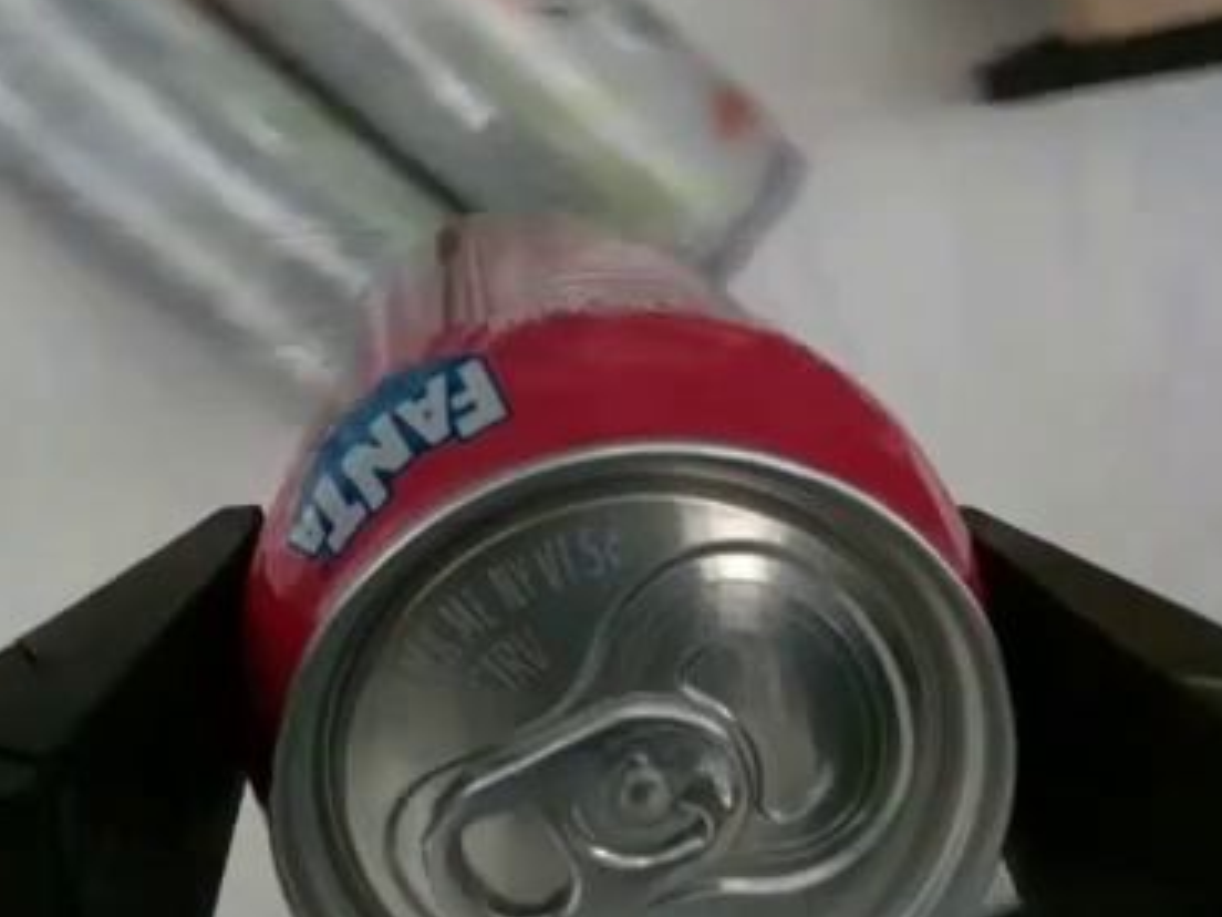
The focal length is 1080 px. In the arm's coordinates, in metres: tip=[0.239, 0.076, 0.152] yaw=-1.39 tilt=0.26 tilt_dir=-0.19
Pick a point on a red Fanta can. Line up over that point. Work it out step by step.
Red Fanta can: at (635, 632)
Going straight down, the gripper lands at: (616, 570)
Offset right in the picture ≈ -0.005 m
Offset up in the picture ≈ 0.006 m (measured parallel to the ground, though from here the point appears below the landing spot)
Picture right, in the arm's axes = (cos(yaw), sin(yaw)) = (cos(-1.39), sin(-1.39)) = (0.180, -0.984)
Picture up, in the arm's axes = (-sin(yaw), cos(yaw)) = (0.984, 0.180)
Move = offset right × picture right + offset up × picture up = -0.005 × (0.180, -0.984) + 0.006 × (0.984, 0.180) = (0.005, 0.006) m
New position = tip + move = (0.239, 0.076) + (0.005, 0.006) = (0.244, 0.082) m
Length of the move = √(0.005² + 0.006²) = 0.008 m
Lined up to begin with (within 0.02 m)? 0.008 < 0.02, so yes
